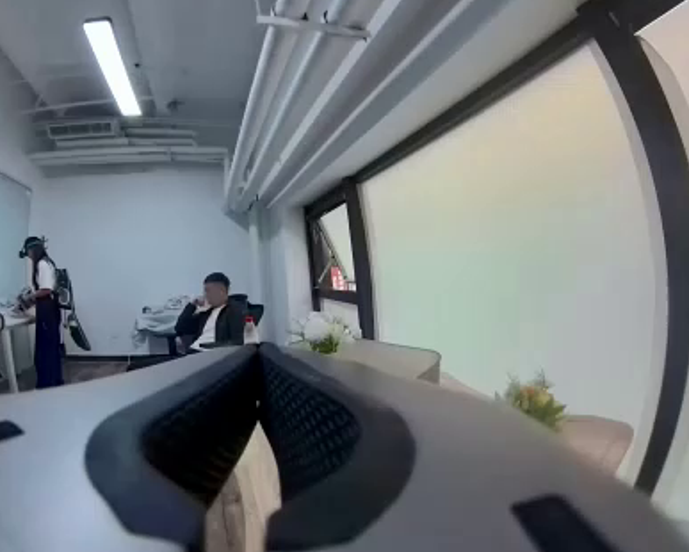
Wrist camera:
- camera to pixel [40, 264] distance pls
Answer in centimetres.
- 139 centimetres
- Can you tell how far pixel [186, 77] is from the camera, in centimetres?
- 186 centimetres
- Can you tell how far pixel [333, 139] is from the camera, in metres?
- 1.49 metres
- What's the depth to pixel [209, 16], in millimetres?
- 1286 millimetres
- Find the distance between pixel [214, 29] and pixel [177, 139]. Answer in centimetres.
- 151 centimetres
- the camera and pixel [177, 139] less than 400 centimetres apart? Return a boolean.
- true
